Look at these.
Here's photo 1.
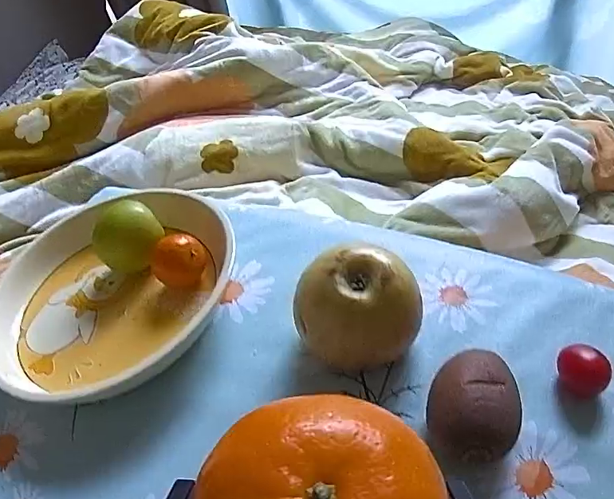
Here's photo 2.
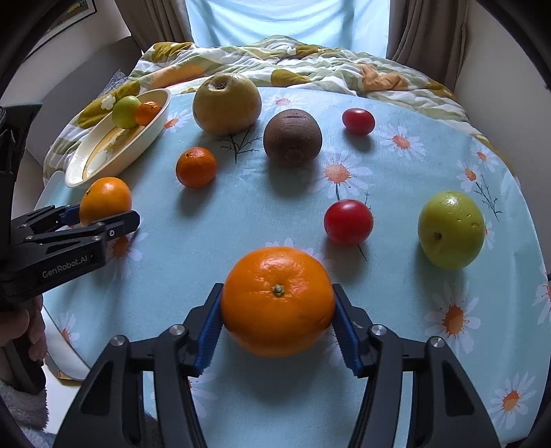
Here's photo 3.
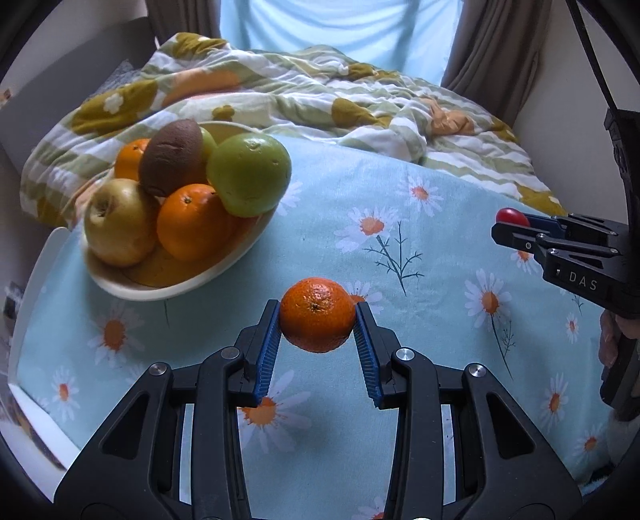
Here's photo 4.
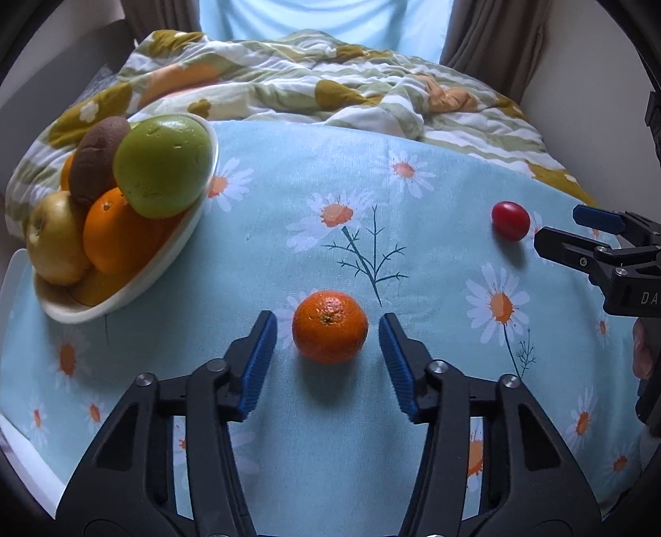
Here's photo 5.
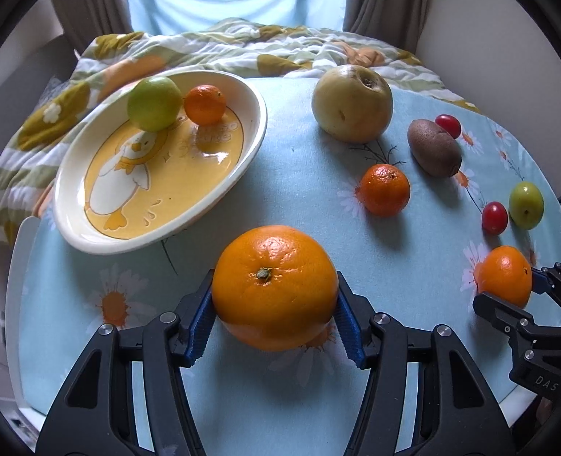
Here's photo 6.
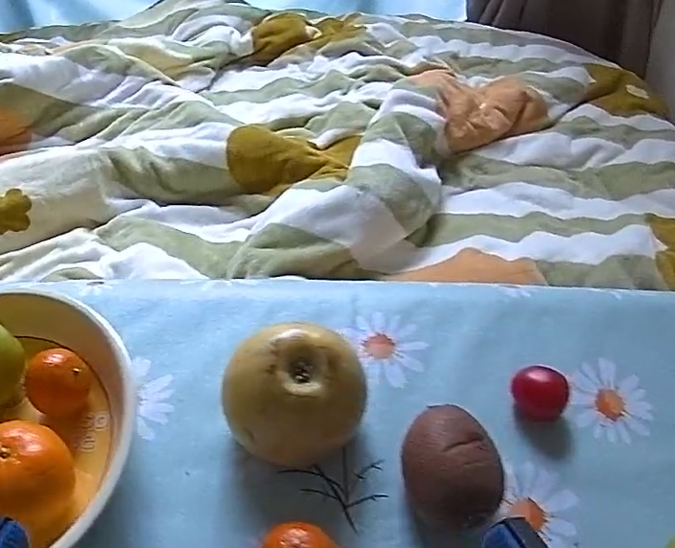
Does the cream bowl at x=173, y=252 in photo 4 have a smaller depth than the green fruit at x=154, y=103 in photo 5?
Yes.
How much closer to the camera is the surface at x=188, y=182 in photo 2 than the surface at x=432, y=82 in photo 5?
39.7 cm.
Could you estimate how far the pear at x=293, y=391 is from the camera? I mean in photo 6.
~25.9 cm.
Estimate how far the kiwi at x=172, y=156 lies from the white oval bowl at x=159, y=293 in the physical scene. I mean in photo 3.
~9.4 cm.
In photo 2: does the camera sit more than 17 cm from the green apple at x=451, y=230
No.
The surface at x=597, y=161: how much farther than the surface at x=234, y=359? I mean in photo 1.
~40.2 cm.
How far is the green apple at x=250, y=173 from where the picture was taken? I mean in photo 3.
~13.0 cm.
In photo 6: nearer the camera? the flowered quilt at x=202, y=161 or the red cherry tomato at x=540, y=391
The red cherry tomato.
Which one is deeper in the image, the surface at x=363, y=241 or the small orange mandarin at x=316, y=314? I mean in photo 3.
The surface at x=363, y=241.
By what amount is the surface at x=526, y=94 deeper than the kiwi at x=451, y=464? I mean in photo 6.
~64.3 cm.
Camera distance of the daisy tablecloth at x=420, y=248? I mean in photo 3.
~20.4 cm.
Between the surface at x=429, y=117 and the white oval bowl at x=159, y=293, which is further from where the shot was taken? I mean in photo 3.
The surface at x=429, y=117.
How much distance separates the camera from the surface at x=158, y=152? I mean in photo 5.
~16.5 cm.
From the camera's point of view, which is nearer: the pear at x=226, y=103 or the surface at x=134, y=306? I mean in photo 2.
The surface at x=134, y=306.
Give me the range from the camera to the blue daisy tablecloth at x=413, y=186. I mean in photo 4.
~18.9 cm.
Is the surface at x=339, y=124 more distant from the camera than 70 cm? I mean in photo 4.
No.
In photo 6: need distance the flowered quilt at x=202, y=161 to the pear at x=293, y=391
~54.0 cm.
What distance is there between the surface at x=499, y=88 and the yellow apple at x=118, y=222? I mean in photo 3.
~154.4 cm.
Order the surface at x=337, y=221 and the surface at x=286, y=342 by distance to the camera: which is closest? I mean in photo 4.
The surface at x=286, y=342.
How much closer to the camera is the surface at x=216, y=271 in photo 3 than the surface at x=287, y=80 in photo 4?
41.3 cm.
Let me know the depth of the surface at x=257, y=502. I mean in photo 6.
~27.5 cm.
